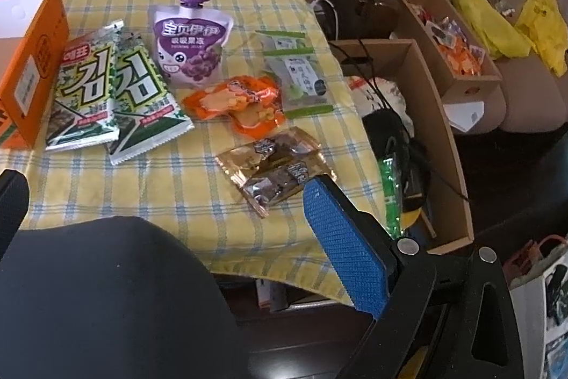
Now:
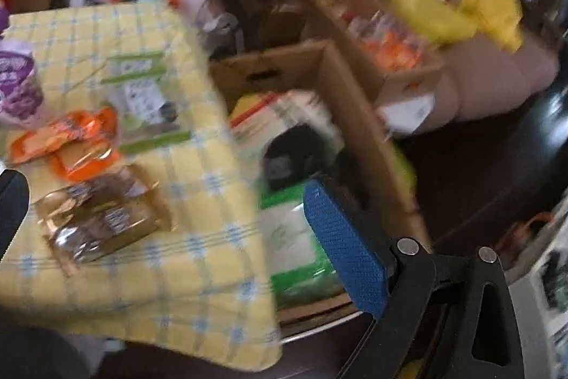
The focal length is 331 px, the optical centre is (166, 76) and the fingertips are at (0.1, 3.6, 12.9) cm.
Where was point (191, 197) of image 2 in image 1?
[337, 158]
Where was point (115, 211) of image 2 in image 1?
[294, 165]
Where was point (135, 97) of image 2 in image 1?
[294, 71]
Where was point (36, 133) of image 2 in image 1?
[206, 92]
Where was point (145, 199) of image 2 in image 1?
[312, 157]
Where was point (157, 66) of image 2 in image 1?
[302, 45]
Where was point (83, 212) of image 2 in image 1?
[266, 165]
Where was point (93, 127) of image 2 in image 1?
[270, 93]
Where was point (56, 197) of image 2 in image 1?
[244, 151]
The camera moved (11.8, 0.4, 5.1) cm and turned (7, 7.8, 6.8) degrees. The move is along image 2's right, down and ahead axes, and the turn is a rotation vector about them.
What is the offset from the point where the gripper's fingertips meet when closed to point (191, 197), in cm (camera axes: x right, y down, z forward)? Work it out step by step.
In image 1: (337, 158)
Lens distortion: too large to triangulate
Depth ≈ 24.0 cm
Right of the camera ≈ 1.9 cm
Down from the camera ≈ 9.2 cm
Offset = (right, down, depth) − fingertips = (1.9, 9.2, 24.0) − (0.1, 3.6, 12.9) = (1.8, 5.6, 11.1) cm
Between the fingers? no
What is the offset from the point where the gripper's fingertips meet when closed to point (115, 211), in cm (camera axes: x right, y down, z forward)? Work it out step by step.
In image 1: (294, 165)
Lens distortion: too large to triangulate
Depth ≈ 20.9 cm
Right of the camera ≈ -3.4 cm
Down from the camera ≈ 9.1 cm
Offset = (right, down, depth) − fingertips = (-3.4, 9.1, 20.9) − (0.1, 3.6, 12.9) = (-3.5, 5.5, 8.0) cm
Between the fingers? no
